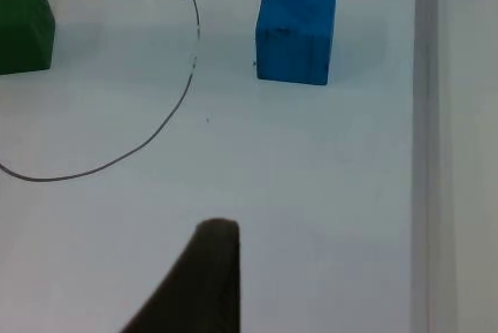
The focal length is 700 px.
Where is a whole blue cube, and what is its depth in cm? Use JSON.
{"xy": [295, 30], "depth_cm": 44.1}
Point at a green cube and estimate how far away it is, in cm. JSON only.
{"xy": [6, 23], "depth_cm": 45.6}
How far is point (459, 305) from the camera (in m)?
0.38
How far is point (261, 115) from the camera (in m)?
0.46
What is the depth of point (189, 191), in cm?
42.5
